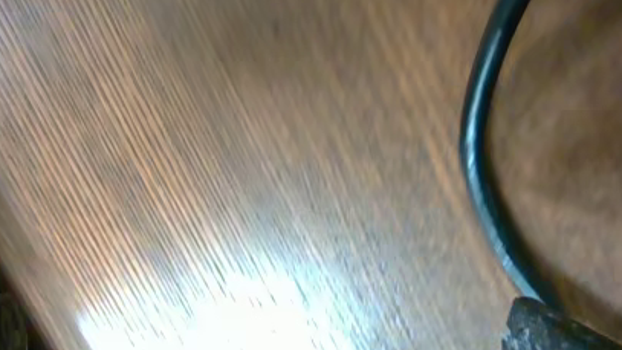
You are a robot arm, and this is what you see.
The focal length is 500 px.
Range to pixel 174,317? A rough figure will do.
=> 15 cm.
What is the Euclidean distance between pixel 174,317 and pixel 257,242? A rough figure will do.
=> 4 cm.
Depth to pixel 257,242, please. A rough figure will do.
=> 14 cm.
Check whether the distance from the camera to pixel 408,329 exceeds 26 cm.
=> No.
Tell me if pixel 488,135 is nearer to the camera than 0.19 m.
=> Yes.
